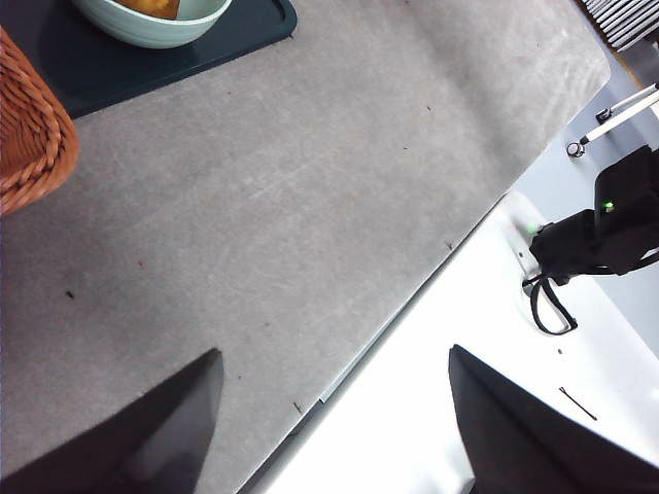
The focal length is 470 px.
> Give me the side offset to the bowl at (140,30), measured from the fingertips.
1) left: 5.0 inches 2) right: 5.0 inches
1) left: 5.0 inches
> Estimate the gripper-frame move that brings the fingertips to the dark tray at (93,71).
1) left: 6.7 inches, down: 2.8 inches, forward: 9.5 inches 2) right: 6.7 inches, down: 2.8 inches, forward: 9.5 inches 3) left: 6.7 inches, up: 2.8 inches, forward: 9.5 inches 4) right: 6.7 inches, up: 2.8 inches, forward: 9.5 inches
3) left: 6.7 inches, up: 2.8 inches, forward: 9.5 inches
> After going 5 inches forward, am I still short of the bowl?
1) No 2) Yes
2) Yes
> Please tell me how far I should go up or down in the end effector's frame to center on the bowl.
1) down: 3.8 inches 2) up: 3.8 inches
2) up: 3.8 inches
